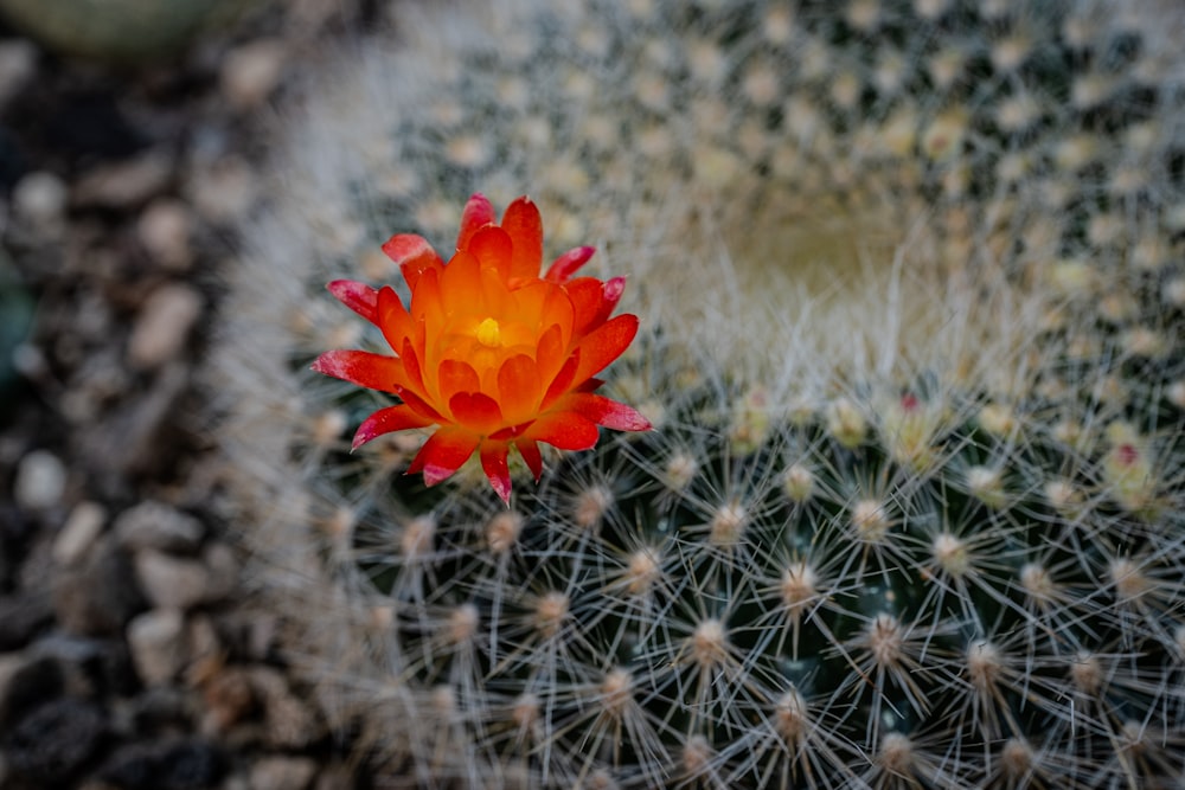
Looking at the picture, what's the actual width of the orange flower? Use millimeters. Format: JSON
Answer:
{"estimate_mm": 18}
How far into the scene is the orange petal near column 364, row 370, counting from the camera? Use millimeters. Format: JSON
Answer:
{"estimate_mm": 103}
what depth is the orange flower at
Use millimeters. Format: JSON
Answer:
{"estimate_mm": 103}
